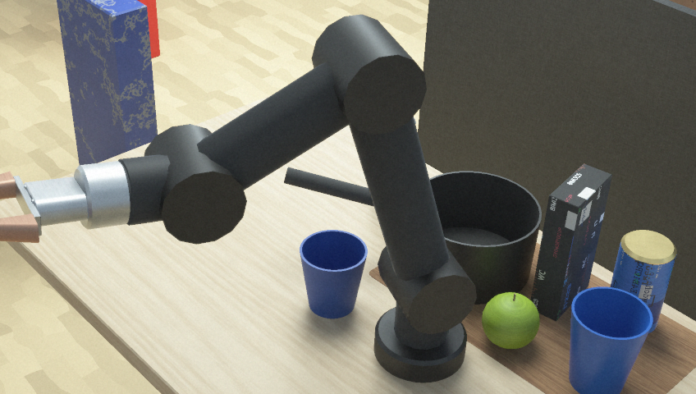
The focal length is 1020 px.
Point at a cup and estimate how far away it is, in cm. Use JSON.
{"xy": [602, 353], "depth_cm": 112.8}
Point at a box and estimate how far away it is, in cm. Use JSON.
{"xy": [570, 240], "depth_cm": 121.8}
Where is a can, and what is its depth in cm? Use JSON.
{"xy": [645, 268], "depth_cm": 120.8}
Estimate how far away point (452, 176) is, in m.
1.39
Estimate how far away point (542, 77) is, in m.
1.80
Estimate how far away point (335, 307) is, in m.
1.27
